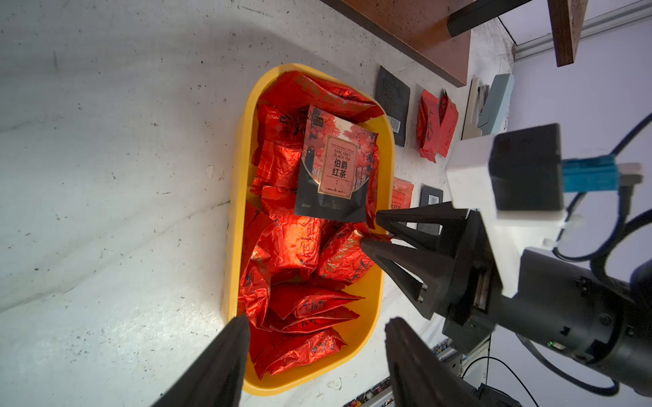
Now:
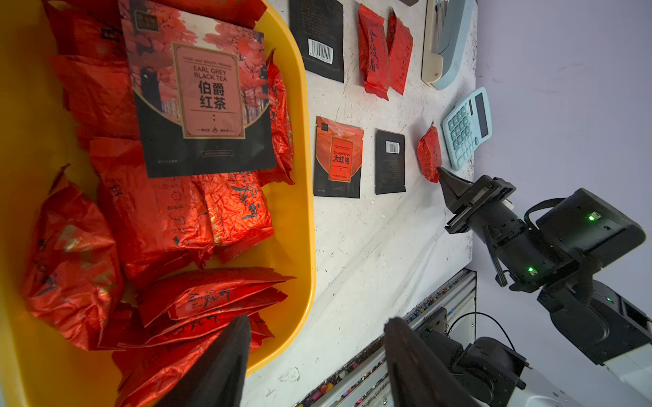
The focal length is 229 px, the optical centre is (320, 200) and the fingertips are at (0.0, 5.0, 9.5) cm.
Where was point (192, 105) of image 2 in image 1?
[328, 173]
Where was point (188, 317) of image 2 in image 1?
[304, 317]
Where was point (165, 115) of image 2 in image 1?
[312, 176]
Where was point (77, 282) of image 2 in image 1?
[260, 281]
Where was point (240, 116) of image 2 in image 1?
[351, 184]
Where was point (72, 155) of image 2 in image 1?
[247, 196]
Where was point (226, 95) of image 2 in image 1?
[347, 169]
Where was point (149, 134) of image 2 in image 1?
[301, 187]
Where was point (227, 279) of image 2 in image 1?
[325, 292]
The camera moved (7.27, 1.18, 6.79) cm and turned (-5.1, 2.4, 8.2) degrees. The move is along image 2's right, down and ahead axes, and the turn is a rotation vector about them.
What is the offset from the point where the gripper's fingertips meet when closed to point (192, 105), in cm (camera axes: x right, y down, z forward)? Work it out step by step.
Match in image 1: (328, 173)
Lens distortion: small
Without the rotation = (328, 173) rotated by (5.1, -2.4, -8.2) degrees = (313, 152)
Parallax in x = 313 - 192 = 121 px
Pixels from centre = 313 - 320 = -7 px
Depth = (focal length * move right - pixels from centre * move ahead) / parallax = (229 * 7.27 - (-7) * 6.79) / 121 = (1664.83 - (-47.53)) / 121 = 1712.36 / 121 = 14.2 cm
Right of the camera ~ -8.0 cm
Down from the camera ~ -5.5 cm
From the fingertips = (right, down, depth) - fingertips = (-8.0, -5.5, 14.2) - (0.0, 5.0, 9.5) = (-8.0, -10.5, 4.7) cm
If I closed now, would that point be between the fingertips? no
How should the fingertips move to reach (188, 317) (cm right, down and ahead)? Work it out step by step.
Match in image 1: (304, 317)
Lens distortion: small
Without the rotation = (304, 317) rotated by (5.1, -2.4, -8.2) degrees = (310, 294)
Parallax in x = 310 - 188 = 122 px
Pixels from centre = 310 - 320 = -10 px
Depth = (focal length * move right - pixels from centre * move ahead) / parallax = (229 * 7.27 - (-10) * 6.79) / 122 = (1664.83 - (-67.9)) / 122 = 1732.73 / 122 = 14.2 cm
Right of the camera ~ -8.2 cm
Down from the camera ~ 6.8 cm
From the fingertips = (right, down, depth) - fingertips = (-8.2, 6.8, 14.2) - (0.0, 5.0, 9.5) = (-8.2, 1.8, 4.7) cm
If I closed now, would that point be between the fingertips? no
